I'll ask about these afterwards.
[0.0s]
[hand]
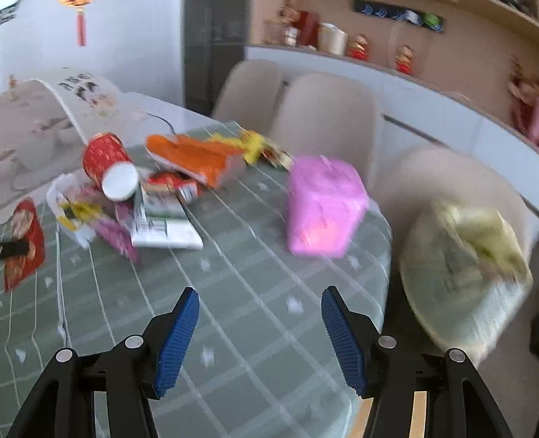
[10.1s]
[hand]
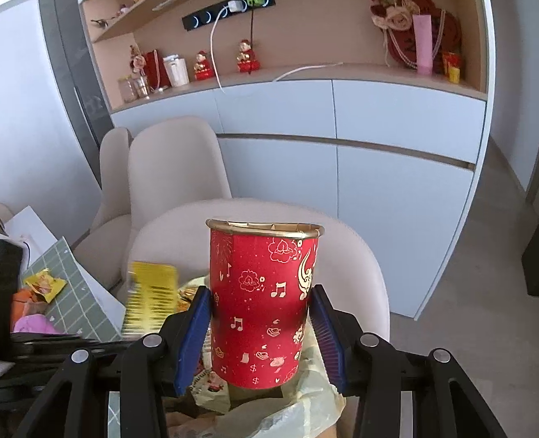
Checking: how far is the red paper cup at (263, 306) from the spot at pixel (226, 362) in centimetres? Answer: 4.0 centimeters or so.
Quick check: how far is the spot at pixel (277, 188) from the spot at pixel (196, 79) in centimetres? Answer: It comes to 69.7 centimeters.
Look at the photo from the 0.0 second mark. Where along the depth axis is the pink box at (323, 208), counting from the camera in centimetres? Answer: Depth: 24.4 centimeters.
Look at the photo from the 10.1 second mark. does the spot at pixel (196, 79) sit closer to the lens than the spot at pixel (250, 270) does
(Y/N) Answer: N.
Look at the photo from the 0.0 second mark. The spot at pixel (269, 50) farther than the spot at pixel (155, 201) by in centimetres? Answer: The gap is 86.7 centimeters.
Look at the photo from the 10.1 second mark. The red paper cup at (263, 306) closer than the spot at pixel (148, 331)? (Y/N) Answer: Y.
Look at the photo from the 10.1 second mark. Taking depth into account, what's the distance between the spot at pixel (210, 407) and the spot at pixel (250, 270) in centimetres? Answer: I get 20.5 centimeters.
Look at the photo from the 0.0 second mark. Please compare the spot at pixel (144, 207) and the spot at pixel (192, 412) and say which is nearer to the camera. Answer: It looks like the spot at pixel (192, 412) is nearer.
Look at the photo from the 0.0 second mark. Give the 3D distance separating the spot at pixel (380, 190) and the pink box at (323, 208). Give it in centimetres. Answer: The distance is about 22.5 centimeters.
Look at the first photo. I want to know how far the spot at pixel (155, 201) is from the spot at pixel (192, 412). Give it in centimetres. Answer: I'd say 22.8 centimeters.
